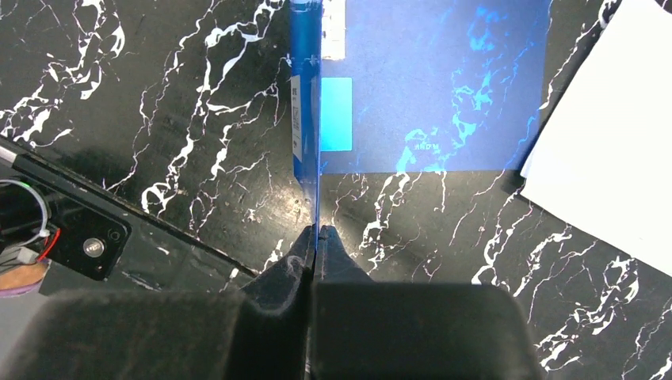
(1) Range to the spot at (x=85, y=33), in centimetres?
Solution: 31.6
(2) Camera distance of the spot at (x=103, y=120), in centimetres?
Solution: 33.1
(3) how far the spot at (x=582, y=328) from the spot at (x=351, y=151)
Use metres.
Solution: 0.343
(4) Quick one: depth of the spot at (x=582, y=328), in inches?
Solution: 15.7
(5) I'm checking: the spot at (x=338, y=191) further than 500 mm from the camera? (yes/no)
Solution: No.
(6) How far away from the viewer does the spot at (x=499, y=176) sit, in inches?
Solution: 14.2
